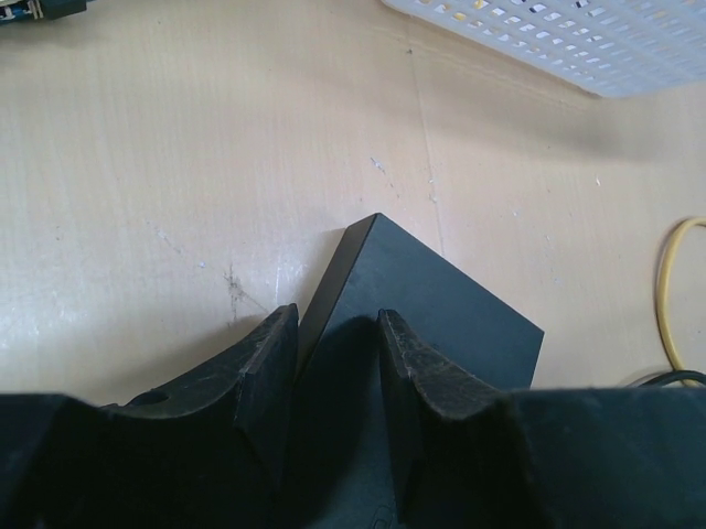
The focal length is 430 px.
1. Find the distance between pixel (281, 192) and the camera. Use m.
Roughly 0.168 meters from the viewpoint.
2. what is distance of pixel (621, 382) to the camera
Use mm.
About 257 millimeters.
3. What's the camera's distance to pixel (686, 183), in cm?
Looks like 33.4 centimeters.
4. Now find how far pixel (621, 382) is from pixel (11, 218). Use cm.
30.3 centimeters or so.
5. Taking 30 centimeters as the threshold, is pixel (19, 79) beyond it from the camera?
No
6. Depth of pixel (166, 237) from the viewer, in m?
Looks like 0.146 meters.
